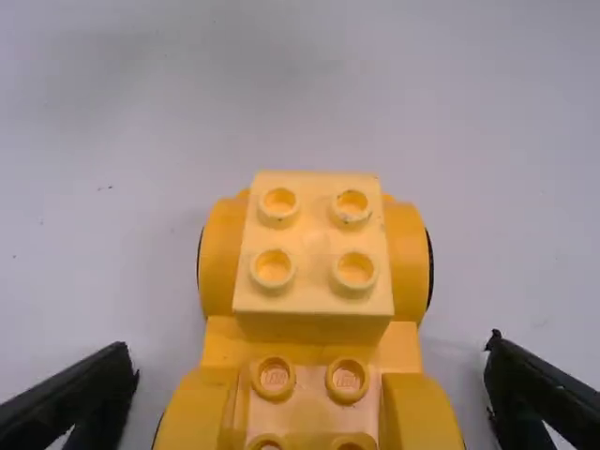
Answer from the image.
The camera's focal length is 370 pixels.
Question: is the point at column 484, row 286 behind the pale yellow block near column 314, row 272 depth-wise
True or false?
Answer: true

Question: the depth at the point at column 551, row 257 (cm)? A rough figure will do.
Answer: 12

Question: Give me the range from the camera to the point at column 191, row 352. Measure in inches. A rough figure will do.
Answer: 4

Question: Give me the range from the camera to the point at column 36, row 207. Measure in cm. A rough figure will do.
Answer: 13

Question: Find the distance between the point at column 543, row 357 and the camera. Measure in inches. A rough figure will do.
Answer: 4

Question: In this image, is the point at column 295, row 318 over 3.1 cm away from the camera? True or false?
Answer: true

